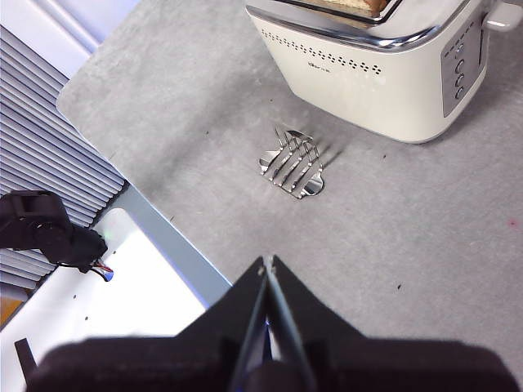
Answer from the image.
Test item: indicate whether the toaster at pixel (385, 62) is located left or right of the gripper.

right

Teleop check — nudging the hand 20 cm forward, would it still be short of the toaster at pixel (385, 62)?

Yes.

Tell me whether the toaster at pixel (385, 62) is above or below the gripper axis in the wrist view, and how far. (Unit: centimetres) Round it.

up by 6

